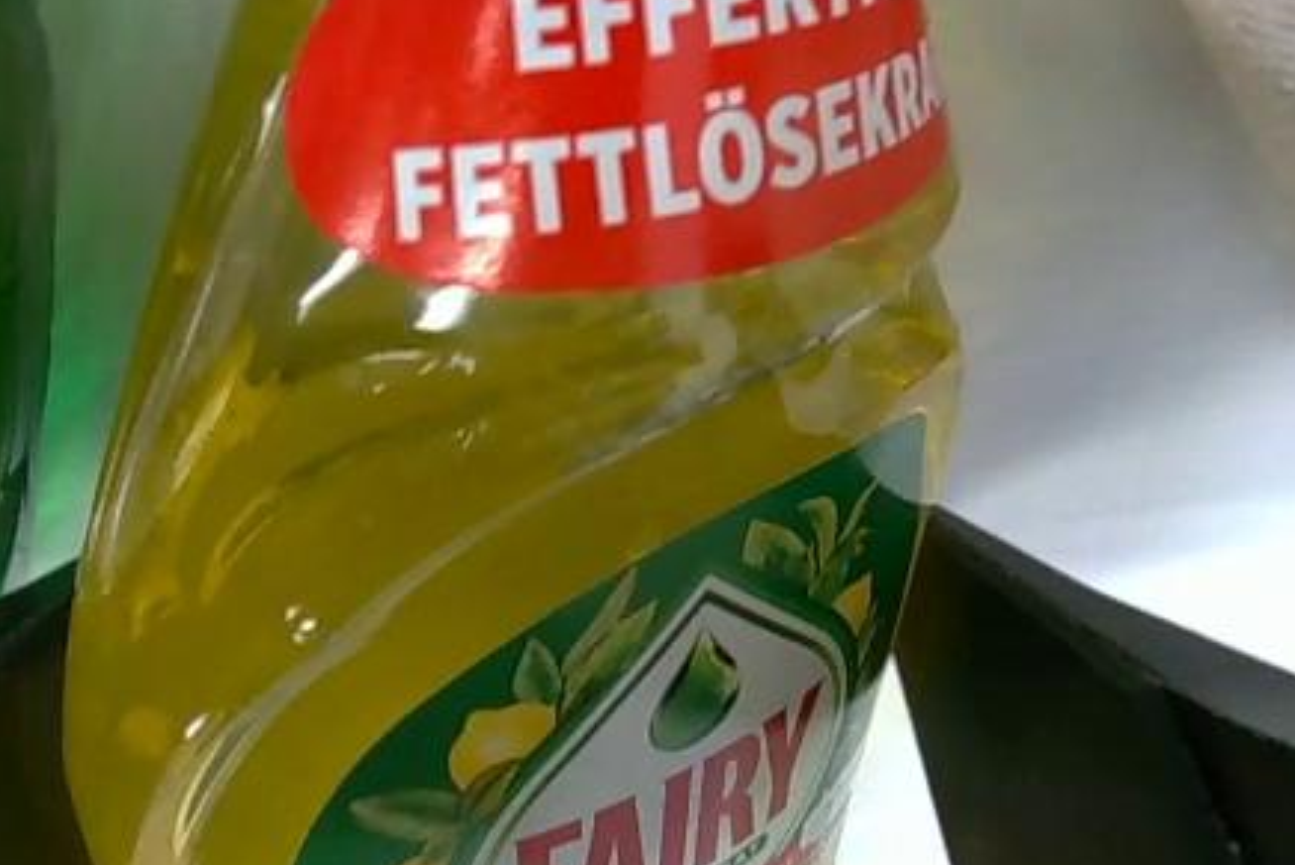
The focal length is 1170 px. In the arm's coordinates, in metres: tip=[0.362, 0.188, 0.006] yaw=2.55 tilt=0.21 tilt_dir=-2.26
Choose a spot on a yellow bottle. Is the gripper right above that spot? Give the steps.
Yellow bottle: at (530, 444)
Spot straight below the gripper: (544, 521)
Error right in the image ≈ -0.001 m
Error up in the image ≈ 0.055 m
Image right, in the arm's axes = (cos(yaw), sin(yaw)) = (cos(2.55), sin(2.55)) = (-0.830, 0.558)
Image up, in the arm's axes = (-sin(yaw), cos(yaw)) = (-0.558, -0.830)
Move = error right × image right + error up × image up = -0.001 × (-0.830, 0.558) + 0.055 × (-0.558, -0.830) = (-0.030, -0.046) m
New position = tip + move = (0.362, 0.188) + (-0.030, -0.046) = (0.332, 0.142) m
Distance to move = √((-0.030)² + (-0.046)²) = 0.055 m
Lined up (within 0.02 m)? 0.055 ≥ 0.02, so no
